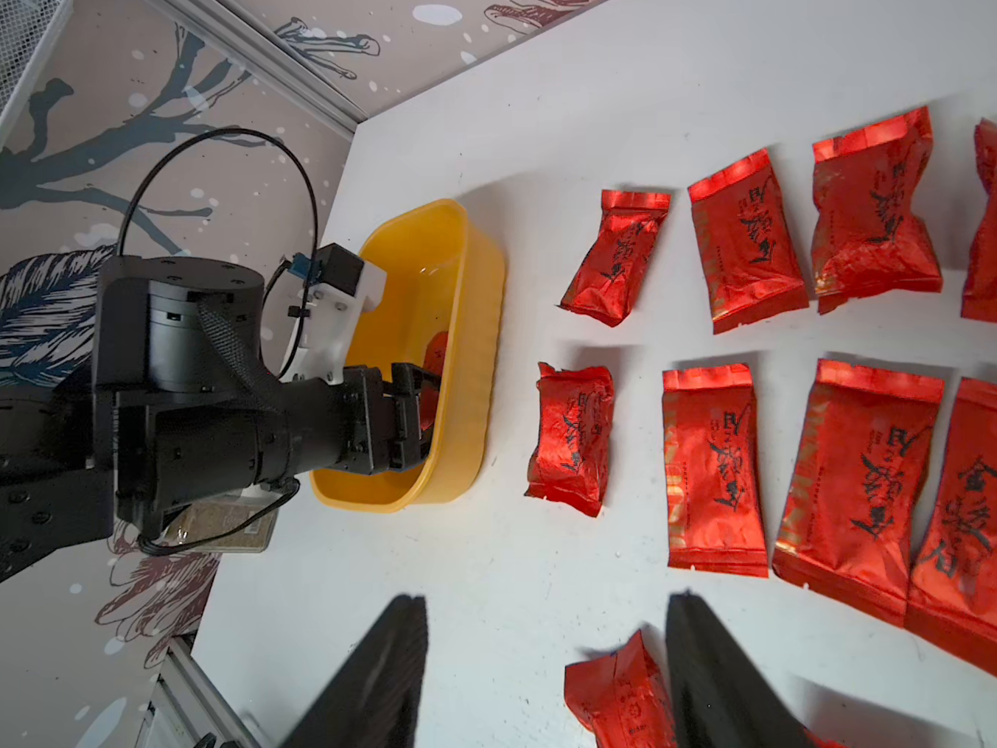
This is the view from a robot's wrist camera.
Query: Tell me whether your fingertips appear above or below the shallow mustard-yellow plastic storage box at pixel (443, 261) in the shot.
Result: Below
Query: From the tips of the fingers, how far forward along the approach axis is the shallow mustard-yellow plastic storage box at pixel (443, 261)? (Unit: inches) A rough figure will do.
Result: About 17 in
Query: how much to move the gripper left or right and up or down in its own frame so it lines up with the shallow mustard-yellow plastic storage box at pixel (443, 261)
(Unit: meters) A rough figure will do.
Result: Left by 0.10 m, down by 0.07 m
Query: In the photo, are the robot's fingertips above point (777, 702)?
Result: Yes
